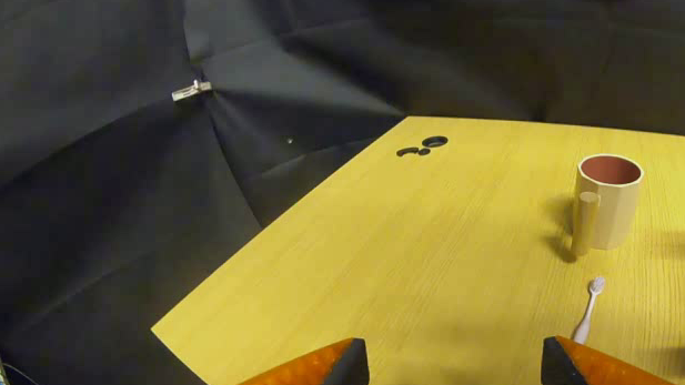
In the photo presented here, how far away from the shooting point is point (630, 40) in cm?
40.3

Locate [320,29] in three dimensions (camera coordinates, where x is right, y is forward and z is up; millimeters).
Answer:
(-75, 734, 411)

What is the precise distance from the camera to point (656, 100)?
1.445 ft

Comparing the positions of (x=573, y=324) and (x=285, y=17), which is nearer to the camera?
(x=573, y=324)

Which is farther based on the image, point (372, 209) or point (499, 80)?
point (499, 80)

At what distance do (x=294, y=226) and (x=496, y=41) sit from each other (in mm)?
519

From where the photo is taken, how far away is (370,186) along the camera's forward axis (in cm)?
59.9

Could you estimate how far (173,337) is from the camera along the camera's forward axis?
1.290 ft

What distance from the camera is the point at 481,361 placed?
264 millimetres

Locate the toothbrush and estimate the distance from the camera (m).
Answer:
(595, 289), 0.278 m

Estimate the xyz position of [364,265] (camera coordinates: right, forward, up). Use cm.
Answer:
(2.4, 42.8, -10.1)

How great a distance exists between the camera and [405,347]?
30.5 centimetres

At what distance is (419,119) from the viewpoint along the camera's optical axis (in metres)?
0.840

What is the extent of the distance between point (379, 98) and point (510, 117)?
1.032ft

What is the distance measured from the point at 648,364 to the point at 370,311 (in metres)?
0.284

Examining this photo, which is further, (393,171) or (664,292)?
(393,171)

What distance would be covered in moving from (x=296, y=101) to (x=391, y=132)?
0.247 meters

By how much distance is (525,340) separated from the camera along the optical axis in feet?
0.871
